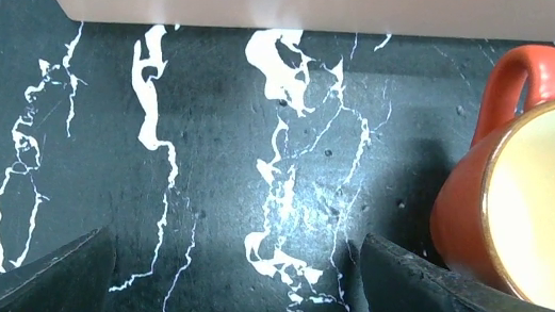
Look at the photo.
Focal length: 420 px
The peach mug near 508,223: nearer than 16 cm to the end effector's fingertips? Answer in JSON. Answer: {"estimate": true}
